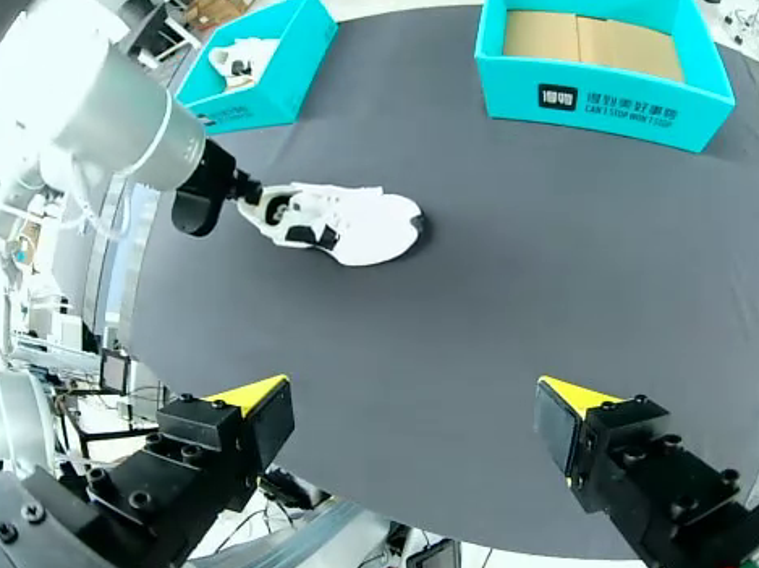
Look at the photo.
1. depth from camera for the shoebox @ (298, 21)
I'd estimate 559 mm.
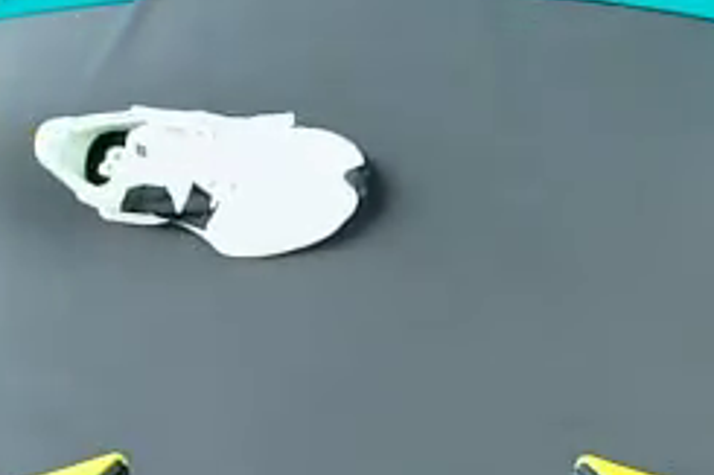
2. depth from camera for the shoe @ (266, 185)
I'd estimate 466 mm.
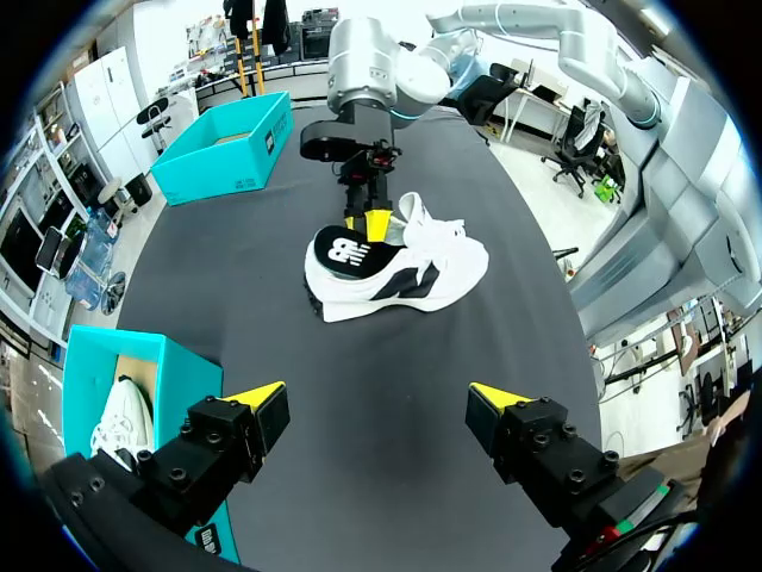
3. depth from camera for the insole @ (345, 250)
I'd estimate 297 mm.
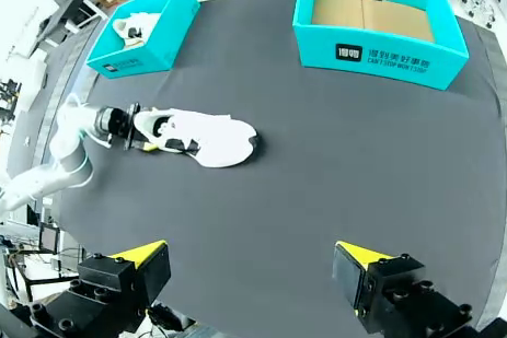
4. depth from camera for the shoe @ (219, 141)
I'd estimate 468 mm.
